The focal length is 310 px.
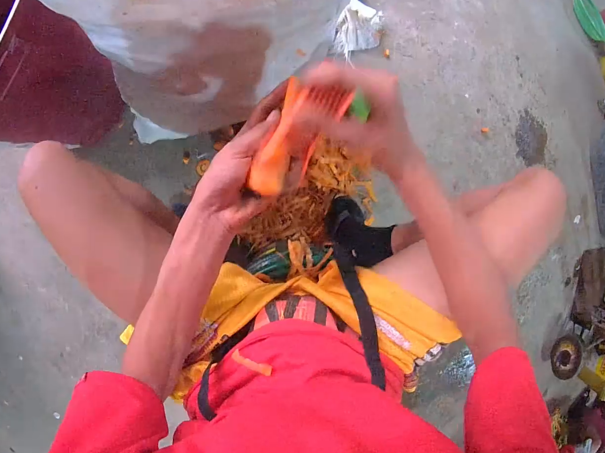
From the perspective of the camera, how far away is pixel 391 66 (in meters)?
0.767

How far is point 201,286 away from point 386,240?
0.402 metres

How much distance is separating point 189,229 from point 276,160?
116 mm

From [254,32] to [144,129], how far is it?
0.475 meters

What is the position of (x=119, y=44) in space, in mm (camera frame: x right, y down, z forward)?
(-233, -249, 298)

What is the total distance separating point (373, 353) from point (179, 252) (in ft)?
0.877

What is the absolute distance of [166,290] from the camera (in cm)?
30.5

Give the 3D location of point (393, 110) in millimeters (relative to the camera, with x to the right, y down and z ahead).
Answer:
(87, -104, 258)

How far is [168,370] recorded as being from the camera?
30.5cm

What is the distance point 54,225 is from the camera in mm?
279

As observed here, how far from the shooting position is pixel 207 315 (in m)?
0.375

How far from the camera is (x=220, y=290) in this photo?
0.406 meters

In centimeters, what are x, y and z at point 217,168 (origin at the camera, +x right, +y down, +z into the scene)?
(-8.4, -5.8, 29.1)

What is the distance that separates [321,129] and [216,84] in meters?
0.266

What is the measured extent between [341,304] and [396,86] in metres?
0.277

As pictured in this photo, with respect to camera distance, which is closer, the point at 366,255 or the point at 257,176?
the point at 257,176

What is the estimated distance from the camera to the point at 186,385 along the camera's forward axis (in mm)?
350

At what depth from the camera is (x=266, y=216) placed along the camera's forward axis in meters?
0.765

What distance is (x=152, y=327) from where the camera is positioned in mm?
300
